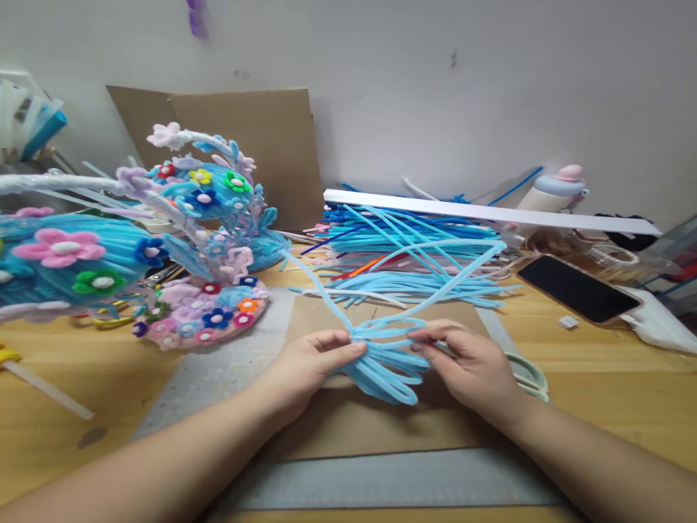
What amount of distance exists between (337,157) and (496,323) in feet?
1.60

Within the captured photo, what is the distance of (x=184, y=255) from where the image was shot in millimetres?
324

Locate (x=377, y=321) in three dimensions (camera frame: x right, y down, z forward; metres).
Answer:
(0.032, 0.088, 0.255)

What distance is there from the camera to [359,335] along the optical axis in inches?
9.76

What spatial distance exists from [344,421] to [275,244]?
36.9cm

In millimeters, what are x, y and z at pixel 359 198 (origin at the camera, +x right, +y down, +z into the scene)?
(22, -170, 466)

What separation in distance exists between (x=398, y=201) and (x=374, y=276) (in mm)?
221

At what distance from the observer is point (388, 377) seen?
231 millimetres

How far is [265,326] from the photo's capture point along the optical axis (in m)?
0.34

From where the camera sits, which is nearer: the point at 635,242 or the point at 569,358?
the point at 569,358

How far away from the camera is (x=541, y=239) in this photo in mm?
556

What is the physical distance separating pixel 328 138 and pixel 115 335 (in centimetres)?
53.0

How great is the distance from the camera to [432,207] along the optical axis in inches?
18.17

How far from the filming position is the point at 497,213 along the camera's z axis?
453 mm

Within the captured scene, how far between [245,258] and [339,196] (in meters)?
0.24

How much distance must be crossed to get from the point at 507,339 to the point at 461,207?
1.075ft

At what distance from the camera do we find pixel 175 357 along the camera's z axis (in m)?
0.30

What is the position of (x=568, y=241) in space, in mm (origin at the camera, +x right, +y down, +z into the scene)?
(484, -59, 489)

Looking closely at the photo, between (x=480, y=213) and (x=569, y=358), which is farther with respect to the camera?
(x=480, y=213)

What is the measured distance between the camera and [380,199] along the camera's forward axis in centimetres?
47.5
